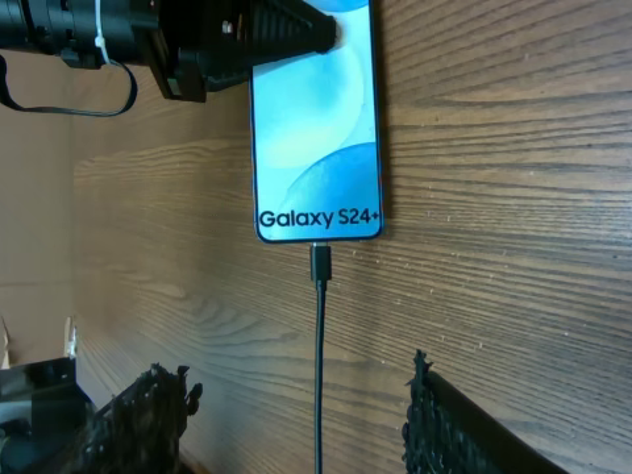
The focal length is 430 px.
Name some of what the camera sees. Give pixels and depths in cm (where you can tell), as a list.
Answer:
- phone (316, 119): 24.6 cm
- thin black charger (321, 342)

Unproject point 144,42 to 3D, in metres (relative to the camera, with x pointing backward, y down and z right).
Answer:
(-0.204, -0.095, -0.084)

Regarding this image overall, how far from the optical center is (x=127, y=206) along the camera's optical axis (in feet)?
1.915

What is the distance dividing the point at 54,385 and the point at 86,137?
280.1 cm

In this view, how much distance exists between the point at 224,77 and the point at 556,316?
0.214 meters

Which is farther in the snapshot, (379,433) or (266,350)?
(266,350)

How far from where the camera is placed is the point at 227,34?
0.736 ft

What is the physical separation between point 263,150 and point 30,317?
71.8cm

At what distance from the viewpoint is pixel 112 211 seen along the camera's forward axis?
24.74 inches

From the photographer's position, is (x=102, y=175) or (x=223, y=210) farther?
(x=102, y=175)

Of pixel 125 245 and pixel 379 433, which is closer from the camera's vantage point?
pixel 379 433

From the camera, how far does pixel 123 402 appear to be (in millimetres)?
73

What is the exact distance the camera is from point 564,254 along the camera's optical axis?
200 mm

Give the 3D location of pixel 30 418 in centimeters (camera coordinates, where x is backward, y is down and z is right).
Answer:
(-263.4, 115.0, -181.1)

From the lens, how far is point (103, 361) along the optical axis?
2.224 feet

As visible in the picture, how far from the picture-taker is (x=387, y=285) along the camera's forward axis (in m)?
0.271

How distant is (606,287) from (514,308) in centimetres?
4.1

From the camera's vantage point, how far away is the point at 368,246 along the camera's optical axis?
28.1 centimetres
